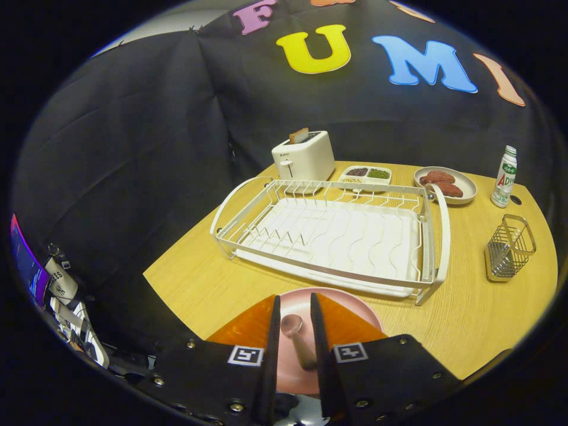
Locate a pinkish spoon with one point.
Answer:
(298, 340)

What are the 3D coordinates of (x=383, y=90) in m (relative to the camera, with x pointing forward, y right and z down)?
(0.487, 0.340, -0.511)

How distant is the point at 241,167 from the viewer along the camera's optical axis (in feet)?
3.51

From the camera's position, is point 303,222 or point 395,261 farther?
point 303,222

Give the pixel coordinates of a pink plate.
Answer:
[350,304]

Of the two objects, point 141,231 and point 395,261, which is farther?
point 141,231

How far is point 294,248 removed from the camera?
0.38m

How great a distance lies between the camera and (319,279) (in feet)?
0.98

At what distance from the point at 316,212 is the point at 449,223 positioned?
319mm

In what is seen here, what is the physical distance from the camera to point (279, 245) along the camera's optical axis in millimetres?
399

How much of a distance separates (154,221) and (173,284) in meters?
0.55

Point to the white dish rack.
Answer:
[433,236]

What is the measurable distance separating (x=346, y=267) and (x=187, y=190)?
2.800 ft

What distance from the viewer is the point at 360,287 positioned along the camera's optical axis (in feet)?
0.86

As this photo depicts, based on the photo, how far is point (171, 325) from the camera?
80.0 centimetres

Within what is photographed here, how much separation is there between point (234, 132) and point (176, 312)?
38.67 inches

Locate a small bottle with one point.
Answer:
[504,176]

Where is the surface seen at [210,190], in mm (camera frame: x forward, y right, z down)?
(973, -388, -137)

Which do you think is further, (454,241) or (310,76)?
(310,76)

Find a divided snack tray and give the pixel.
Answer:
[364,174]

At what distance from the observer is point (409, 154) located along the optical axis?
1.922 feet

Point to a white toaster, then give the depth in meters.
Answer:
[304, 157], 0.491 meters

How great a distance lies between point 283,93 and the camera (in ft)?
2.24
